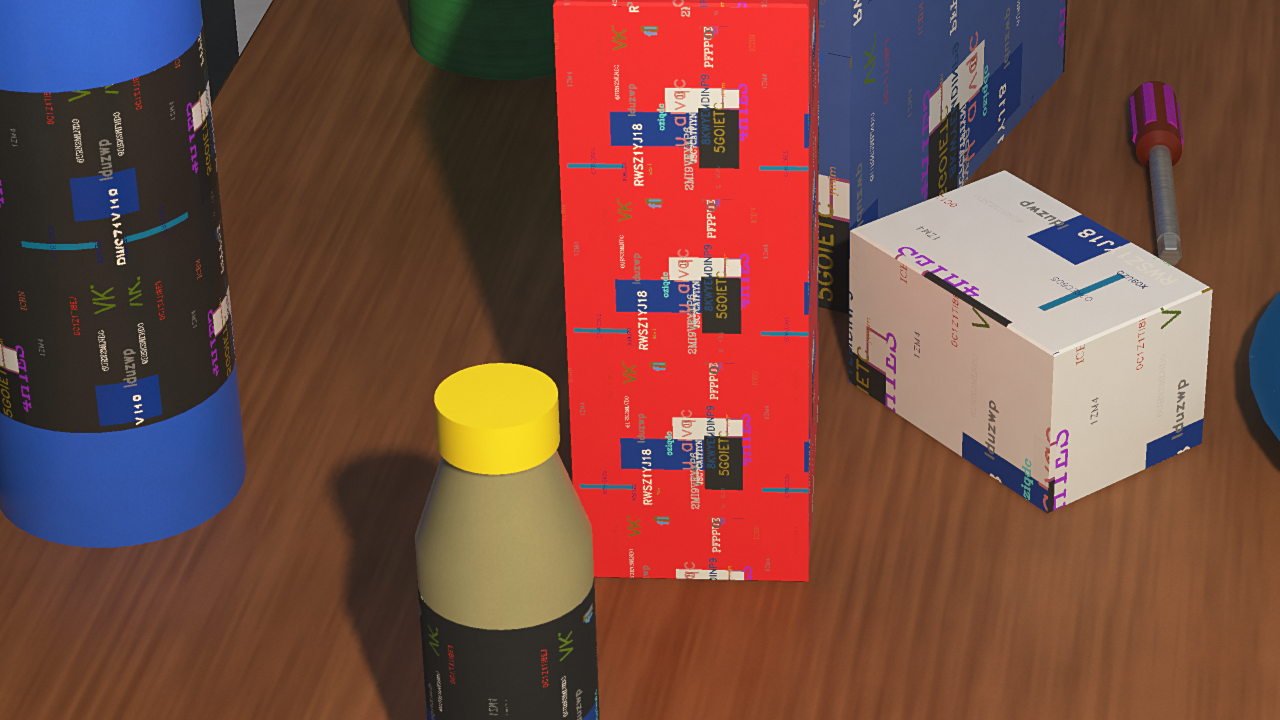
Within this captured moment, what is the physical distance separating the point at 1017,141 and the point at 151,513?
36.4cm

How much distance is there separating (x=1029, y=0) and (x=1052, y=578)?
28.9 cm

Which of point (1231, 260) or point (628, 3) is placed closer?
point (628, 3)

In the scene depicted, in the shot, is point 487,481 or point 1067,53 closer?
point 487,481

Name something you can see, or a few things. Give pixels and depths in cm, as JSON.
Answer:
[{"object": "box", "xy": [1028, 338], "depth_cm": 102.7}, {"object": "screwdriver", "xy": [1160, 158], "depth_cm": 120.8}]

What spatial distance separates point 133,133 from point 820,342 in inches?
10.11

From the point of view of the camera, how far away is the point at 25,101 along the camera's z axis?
969 mm

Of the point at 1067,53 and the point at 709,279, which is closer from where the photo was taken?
the point at 709,279

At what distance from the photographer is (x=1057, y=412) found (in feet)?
3.379

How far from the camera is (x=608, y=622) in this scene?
1007 millimetres

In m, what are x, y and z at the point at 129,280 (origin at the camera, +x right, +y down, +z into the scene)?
(-0.144, -0.022, 1.001)

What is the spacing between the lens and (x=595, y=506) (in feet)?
3.320

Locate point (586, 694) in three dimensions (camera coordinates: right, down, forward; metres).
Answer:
(-0.013, 0.084, 0.894)

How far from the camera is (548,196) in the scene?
1221 millimetres

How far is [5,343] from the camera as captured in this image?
1017mm

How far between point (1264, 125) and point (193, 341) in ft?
1.390

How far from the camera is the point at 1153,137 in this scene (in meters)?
1.216

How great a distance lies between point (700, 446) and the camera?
999 mm
